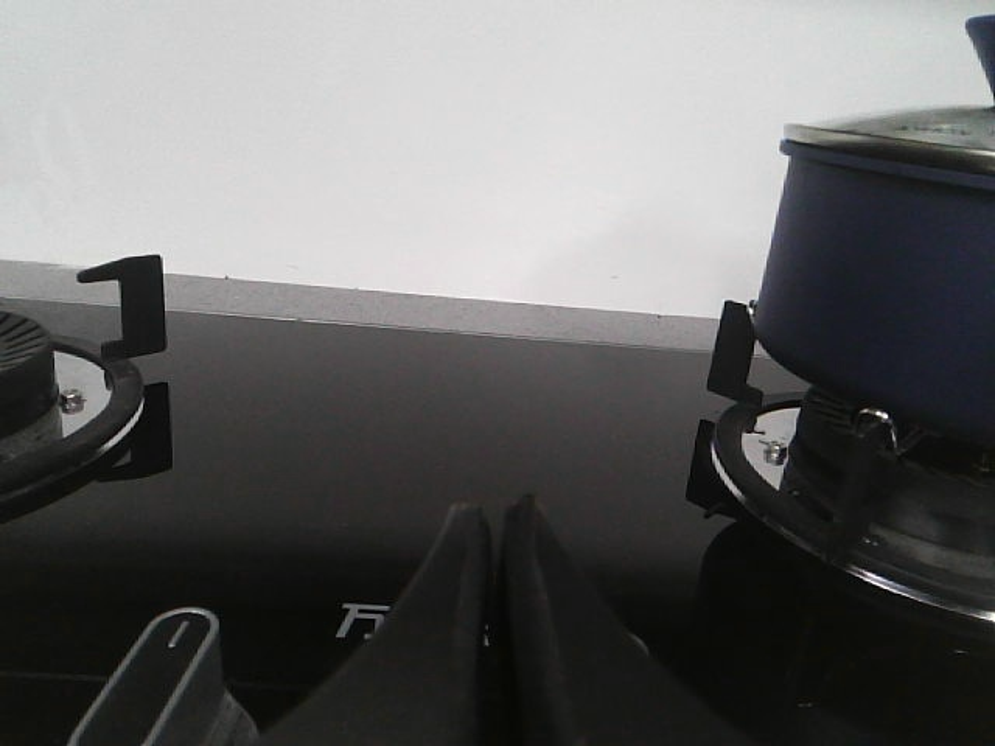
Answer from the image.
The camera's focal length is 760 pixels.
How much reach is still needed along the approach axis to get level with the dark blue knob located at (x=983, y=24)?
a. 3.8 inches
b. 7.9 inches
b.

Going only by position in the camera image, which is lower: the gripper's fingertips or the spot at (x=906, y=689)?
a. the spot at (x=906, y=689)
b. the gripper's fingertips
a.

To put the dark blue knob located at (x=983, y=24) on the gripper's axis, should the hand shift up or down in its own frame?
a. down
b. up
b.

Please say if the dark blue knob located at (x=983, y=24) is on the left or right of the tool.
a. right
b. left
a.

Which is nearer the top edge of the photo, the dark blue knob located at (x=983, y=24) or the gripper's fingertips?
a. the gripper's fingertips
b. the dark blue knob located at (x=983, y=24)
b.

